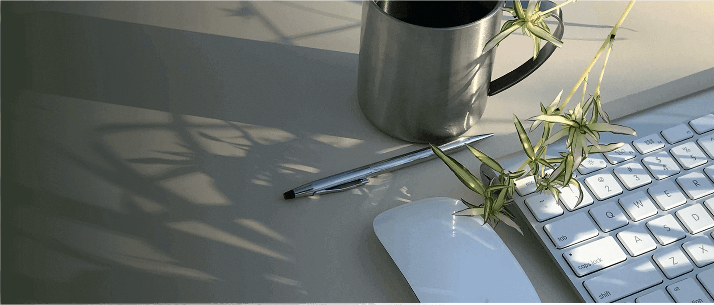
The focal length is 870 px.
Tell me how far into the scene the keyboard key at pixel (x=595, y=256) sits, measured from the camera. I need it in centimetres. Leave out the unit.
47.2
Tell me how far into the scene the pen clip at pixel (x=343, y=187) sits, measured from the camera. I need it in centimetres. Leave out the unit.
51.6
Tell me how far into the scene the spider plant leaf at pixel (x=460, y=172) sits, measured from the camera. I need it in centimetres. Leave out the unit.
48.0
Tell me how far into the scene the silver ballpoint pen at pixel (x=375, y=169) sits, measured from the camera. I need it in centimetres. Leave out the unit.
52.2
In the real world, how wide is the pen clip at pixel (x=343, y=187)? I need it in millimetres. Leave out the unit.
4
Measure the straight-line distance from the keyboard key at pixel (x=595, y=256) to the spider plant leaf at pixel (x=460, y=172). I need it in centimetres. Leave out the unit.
8.6
